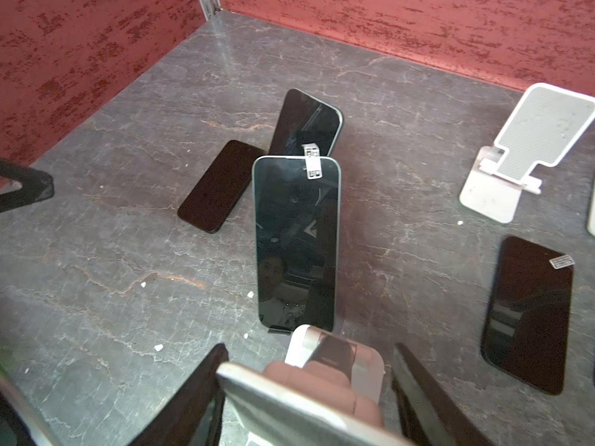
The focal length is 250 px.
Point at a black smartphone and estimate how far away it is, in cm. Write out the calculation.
Location: (525, 335)
Edge pixels: (519, 379), (545, 247)
Size in the image = √((545 − 519)² + (379 − 247)²) = 135 px
Real size ≈ 14.6 cm
Distance from the camera = focal length × real size / size in the image = 250 × 14.6 / 135 = 27.0 cm
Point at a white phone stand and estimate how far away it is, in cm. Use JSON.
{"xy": [552, 115], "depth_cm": 27.0}
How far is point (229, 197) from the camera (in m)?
0.37
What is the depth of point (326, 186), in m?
0.19
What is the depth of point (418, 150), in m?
0.39
